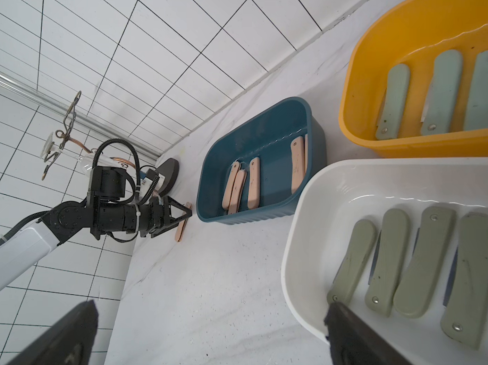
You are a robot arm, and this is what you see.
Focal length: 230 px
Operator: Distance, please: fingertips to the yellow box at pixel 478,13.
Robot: 0.368 m
